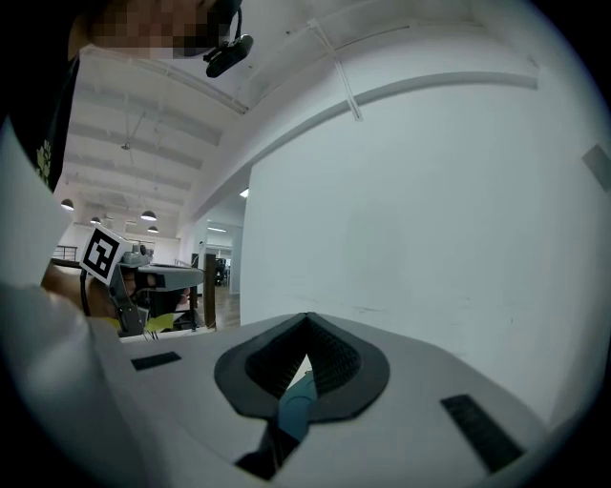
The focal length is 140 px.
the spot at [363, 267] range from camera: 56cm.
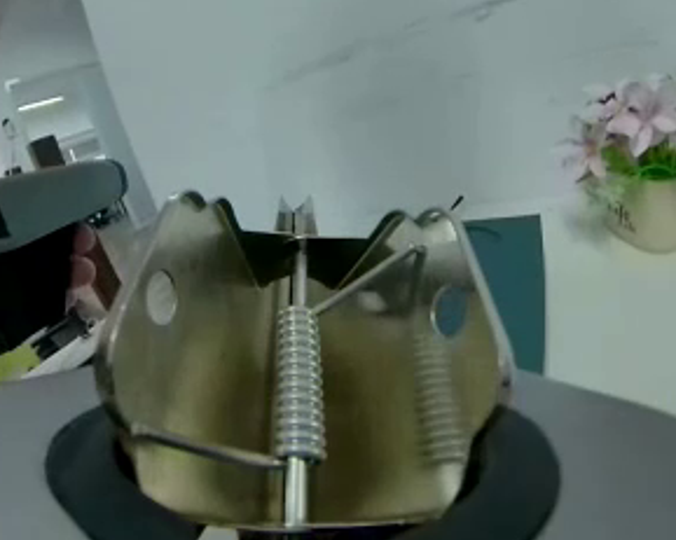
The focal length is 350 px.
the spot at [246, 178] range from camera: 76cm.
